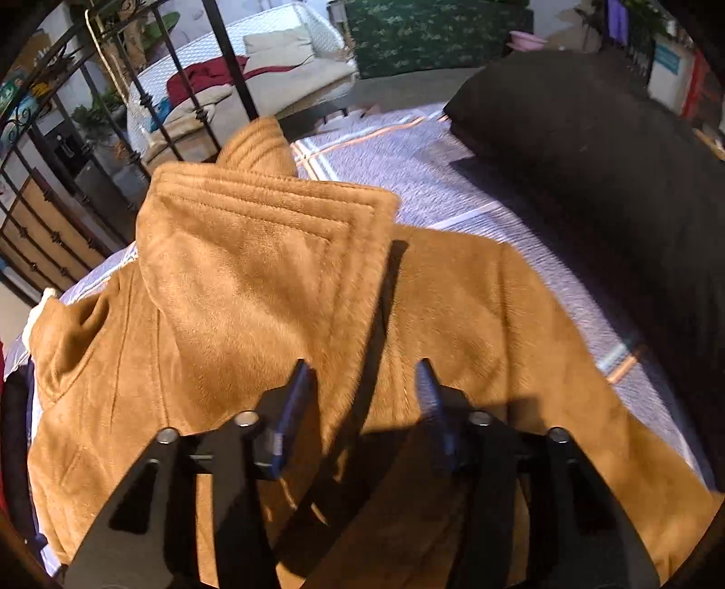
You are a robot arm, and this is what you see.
(1) Locate the coat with one point.
Solution: column 253, row 290
(2) Find the bedsheet and give the pixel.
Solution: column 481, row 189
